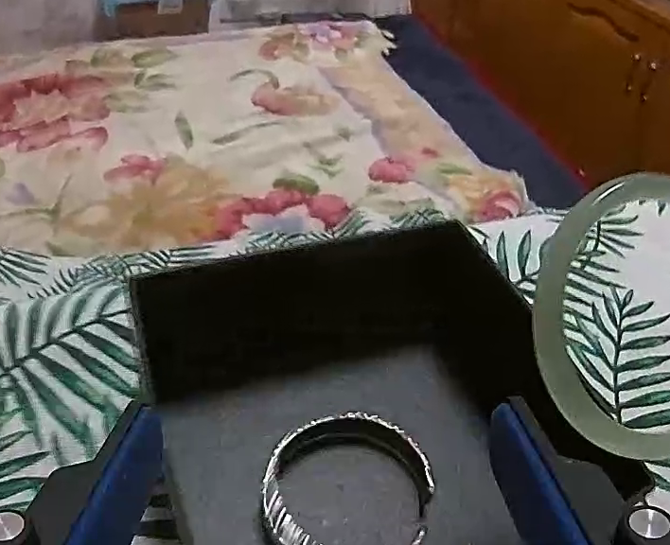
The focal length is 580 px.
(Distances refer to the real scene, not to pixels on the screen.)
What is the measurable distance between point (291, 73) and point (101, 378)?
1.00 metres

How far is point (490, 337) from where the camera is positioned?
20.9 cm

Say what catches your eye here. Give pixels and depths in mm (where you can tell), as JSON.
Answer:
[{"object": "black jewelry box", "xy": [225, 312], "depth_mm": 198}, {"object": "floral bedspread", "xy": [140, 147], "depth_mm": 855}, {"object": "silver bangle", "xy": [350, 497]}, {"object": "wooden cabinet", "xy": [613, 33], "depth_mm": 1294}]

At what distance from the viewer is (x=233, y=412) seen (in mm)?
210

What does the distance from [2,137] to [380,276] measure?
877 mm

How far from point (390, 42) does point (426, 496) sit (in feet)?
4.11

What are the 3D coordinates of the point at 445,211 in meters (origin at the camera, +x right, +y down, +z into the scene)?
(0.154, -0.085, 0.802)

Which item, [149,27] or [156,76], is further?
[149,27]

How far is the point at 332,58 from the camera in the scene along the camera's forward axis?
1182 millimetres

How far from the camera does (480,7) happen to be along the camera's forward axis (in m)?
1.75

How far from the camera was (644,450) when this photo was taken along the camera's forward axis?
0.417 feet

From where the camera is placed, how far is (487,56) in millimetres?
1786

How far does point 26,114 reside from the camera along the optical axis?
0.90 m

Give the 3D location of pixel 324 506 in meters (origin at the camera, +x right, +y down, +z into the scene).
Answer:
(-0.003, 0.077, 0.182)

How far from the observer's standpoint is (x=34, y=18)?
5.246 ft

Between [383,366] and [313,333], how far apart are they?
0.03 meters

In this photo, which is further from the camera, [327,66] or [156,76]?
[327,66]

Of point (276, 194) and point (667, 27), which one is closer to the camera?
point (276, 194)
